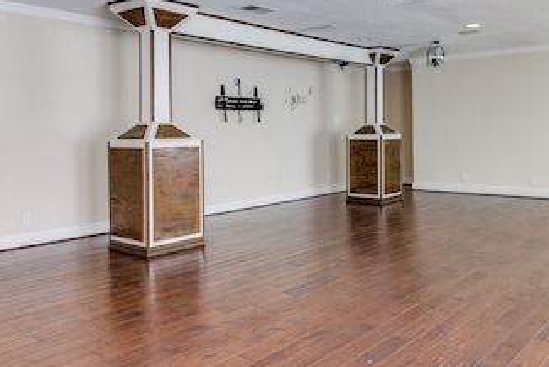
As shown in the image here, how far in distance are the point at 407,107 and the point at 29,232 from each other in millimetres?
7095

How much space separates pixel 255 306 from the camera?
372cm

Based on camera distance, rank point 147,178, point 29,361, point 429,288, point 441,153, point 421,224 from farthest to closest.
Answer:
point 441,153 → point 421,224 → point 147,178 → point 429,288 → point 29,361

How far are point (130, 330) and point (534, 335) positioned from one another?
7.64 ft

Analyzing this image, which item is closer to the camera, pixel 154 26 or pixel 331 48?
pixel 154 26

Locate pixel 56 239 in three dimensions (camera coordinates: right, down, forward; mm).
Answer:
(-2318, 576, 6151)

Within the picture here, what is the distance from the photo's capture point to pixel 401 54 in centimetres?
899

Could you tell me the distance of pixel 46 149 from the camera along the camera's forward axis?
6.01m

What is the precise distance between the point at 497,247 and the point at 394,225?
1531mm

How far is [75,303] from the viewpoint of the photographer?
3955 millimetres

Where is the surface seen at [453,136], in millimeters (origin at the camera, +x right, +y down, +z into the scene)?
(3166, -839, 9284)

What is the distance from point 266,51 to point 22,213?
3521mm

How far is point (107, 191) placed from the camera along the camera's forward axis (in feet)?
21.6

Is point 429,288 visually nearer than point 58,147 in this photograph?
Yes

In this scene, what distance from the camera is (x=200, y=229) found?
573cm

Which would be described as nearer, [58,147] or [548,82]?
[58,147]

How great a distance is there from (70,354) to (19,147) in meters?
3.38

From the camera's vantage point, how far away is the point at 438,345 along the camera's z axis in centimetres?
294

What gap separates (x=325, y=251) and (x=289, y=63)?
4.49 metres

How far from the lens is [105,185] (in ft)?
21.5

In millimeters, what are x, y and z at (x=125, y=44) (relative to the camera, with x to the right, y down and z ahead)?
(-1764, -1676, 6580)

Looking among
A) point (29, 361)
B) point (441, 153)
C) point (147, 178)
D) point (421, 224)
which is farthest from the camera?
point (441, 153)

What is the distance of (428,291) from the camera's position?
12.7ft
